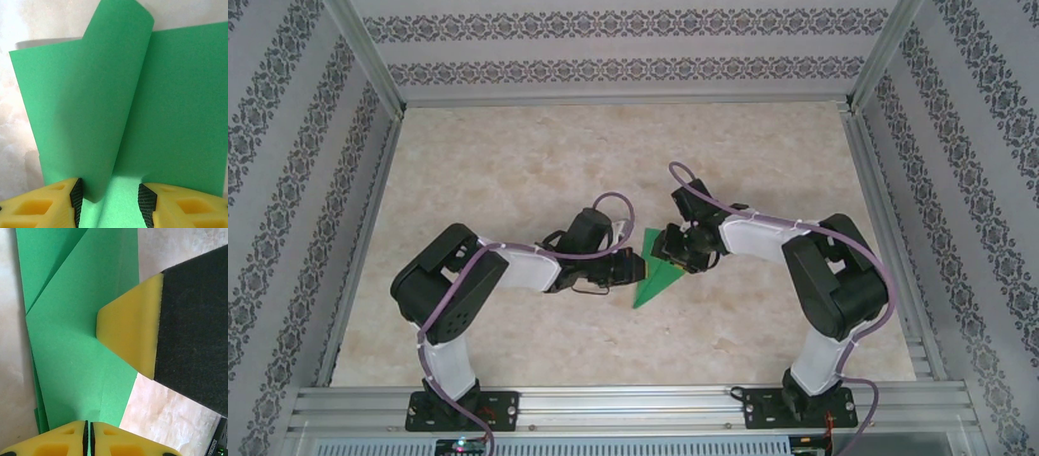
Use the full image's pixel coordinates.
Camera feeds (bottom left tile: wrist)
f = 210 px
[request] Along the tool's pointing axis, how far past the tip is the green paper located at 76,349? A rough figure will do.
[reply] 2 cm.
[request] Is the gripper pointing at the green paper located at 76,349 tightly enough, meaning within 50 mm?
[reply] Yes.
